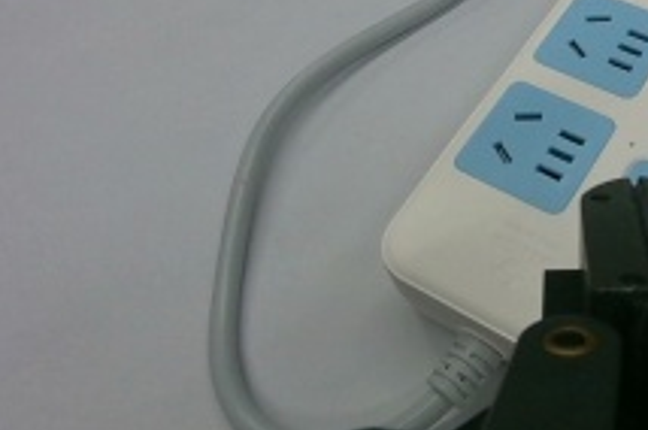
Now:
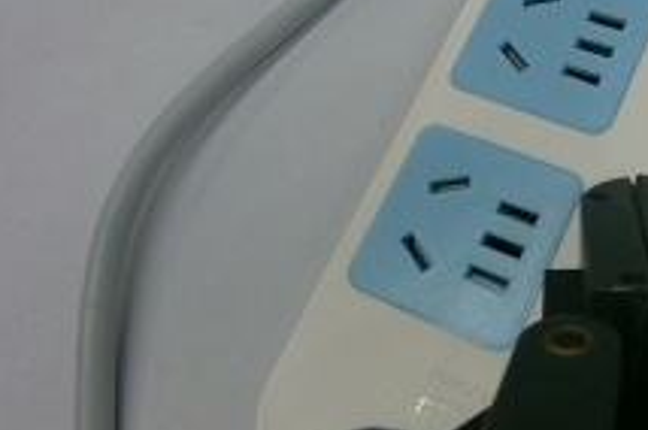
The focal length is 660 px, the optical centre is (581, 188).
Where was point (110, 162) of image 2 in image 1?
[255, 101]
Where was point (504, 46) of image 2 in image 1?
[570, 42]
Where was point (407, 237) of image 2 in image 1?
[496, 144]
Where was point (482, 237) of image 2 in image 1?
[548, 149]
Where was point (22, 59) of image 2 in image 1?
[194, 26]
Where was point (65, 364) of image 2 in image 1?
[205, 231]
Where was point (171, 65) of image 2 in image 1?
[309, 42]
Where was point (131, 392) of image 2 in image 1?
[256, 253]
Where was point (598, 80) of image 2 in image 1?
[630, 68]
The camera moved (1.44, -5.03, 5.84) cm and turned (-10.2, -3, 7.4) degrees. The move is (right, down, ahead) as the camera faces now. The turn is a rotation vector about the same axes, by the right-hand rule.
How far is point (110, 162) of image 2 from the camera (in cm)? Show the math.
Match in image 1: (255, 101)
Lens distortion: small
Without the rotation = (255, 101) rotated by (10.2, 3, -7.4) degrees = (271, 23)
Disparity in x = 271 - 110 = 161 px
Pixels from centre = 271 - 581 = -310 px
Depth = (focal length · move right - pixels from centre · move ahead) / disparity = (660 · 1.44 - (-310) · 5.84) / 161 = (950.4 - (-1810.4)) / 161 = 2760.8 / 161 = 17.1 cm
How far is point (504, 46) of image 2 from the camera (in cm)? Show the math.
Match in image 1: (570, 42)
Lens distortion: small
Without the rotation = (570, 42) rotated by (10.2, 3, -7.4) degrees = (577, -87)
Disparity in y = -87 - 46 = -133 px
Pixels from centre = -87 - 188 = -275 px
Depth = (focal length · move down - pixels from centre · move ahead) / disparity = (660 · (-5.03) - (-275) · 5.84) / (-133) = (-3319.8 - (-1606)) / (-133) = -1713.8 / (-133) = 12.9 cm
